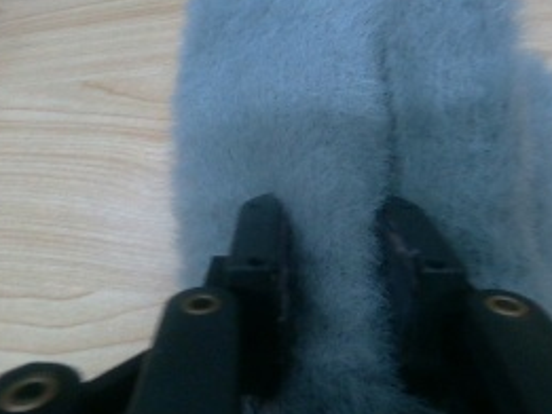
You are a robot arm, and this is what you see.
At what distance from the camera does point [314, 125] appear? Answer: Roughly 11.7 centimetres.
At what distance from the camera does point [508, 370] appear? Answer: Roughly 5.5 centimetres.
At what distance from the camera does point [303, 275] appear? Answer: Roughly 9.8 centimetres.
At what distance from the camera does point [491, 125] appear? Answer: Roughly 11.1 centimetres.
